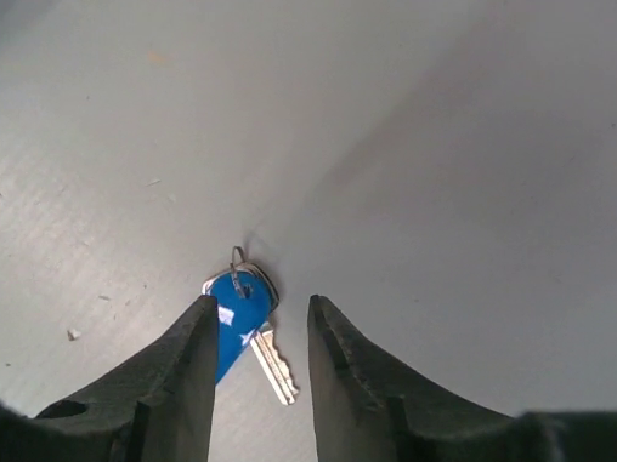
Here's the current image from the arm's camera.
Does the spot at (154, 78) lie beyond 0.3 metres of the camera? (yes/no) no
